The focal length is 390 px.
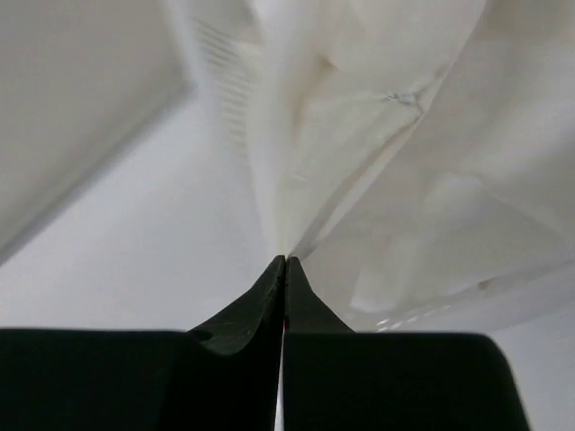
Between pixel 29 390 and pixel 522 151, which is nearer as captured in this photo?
pixel 29 390

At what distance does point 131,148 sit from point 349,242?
12.26 inches

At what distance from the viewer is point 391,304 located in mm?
304

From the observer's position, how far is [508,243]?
0.935 feet

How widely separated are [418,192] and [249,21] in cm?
20.7

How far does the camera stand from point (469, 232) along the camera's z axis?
294 millimetres

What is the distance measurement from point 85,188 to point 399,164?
1.318 feet

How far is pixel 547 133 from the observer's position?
277mm

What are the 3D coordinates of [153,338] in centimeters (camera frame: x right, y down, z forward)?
(-1.2, 1.1, 3.4)

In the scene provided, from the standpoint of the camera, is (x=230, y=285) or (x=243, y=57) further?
(x=230, y=285)

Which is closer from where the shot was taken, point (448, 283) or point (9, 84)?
point (448, 283)

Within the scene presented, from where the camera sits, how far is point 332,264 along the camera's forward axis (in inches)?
12.07

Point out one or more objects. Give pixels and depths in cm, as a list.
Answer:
- white cloth (391,160): 30.8 cm

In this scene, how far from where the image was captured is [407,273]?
0.304 m

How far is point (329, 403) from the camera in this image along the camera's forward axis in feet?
0.099

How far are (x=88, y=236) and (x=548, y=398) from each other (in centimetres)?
50.0

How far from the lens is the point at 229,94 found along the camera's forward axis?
1.065 feet

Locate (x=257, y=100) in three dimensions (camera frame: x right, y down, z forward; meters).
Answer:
(-0.026, -0.099, 0.334)
